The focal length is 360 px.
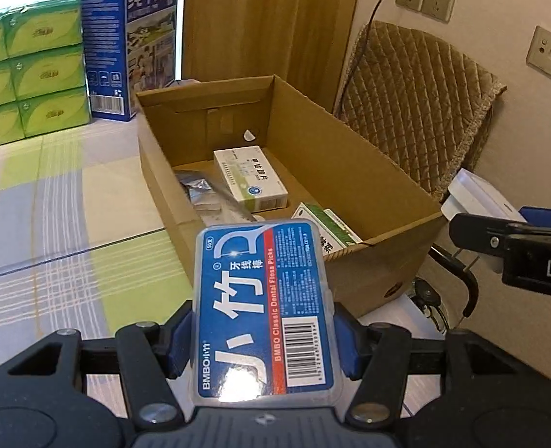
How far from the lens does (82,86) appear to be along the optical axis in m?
0.53

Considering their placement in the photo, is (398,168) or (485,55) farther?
(485,55)

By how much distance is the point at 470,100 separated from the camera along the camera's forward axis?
0.64 m

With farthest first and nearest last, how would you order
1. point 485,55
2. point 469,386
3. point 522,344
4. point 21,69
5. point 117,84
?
point 522,344
point 485,55
point 117,84
point 21,69
point 469,386

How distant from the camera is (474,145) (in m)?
0.68

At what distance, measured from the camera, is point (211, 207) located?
37.1cm

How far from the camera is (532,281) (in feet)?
0.40

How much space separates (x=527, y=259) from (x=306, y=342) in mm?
97

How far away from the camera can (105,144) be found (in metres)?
0.55

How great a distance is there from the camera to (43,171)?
18.74 inches

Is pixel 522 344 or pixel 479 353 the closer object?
pixel 479 353

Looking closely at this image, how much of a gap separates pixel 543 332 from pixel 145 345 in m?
0.89

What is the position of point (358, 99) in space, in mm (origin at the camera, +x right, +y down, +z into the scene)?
(219, -328, 904)

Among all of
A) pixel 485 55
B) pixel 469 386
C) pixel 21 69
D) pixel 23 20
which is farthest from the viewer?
pixel 485 55

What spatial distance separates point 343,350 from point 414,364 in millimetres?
28

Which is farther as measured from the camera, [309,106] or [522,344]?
[522,344]

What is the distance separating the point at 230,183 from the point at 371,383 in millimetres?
416

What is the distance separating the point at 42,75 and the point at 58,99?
0.06 metres

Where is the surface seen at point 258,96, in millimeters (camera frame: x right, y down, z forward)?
(-24, -187, 508)

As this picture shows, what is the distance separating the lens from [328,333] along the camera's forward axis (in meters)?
0.12

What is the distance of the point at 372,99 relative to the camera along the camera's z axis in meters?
0.86

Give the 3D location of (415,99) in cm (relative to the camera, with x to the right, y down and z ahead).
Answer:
(32.3, -28.6, 76.0)

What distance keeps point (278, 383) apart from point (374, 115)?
34.01 inches
